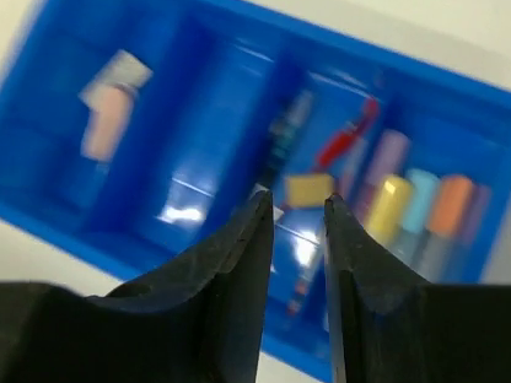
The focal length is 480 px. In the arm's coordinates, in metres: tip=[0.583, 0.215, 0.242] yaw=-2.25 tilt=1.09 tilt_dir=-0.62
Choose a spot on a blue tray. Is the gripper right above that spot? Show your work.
Blue tray: at (229, 59)
Going straight down, the gripper lands at: (347, 232)
Error right in the picture ≈ -0.096 m
Error up in the picture ≈ 0.142 m
Picture right, in the arm's axes = (cos(yaw), sin(yaw)) = (cos(-2.25), sin(-2.25)) = (-0.628, -0.778)
Picture up, in the arm's axes = (-sin(yaw), cos(yaw)) = (0.778, -0.628)
Move = error right × picture right + error up × picture up = -0.096 × (-0.628, -0.778) + 0.142 × (0.778, -0.628) = (0.171, -0.014) m
New position = tip + move = (0.583, 0.215) + (0.171, -0.014) = (0.754, 0.201) m
Length of the move = √(0.171² + (-0.014)²) = 0.172 m
Lined up (within 0.02 m)? 0.172 ≥ 0.02, so no
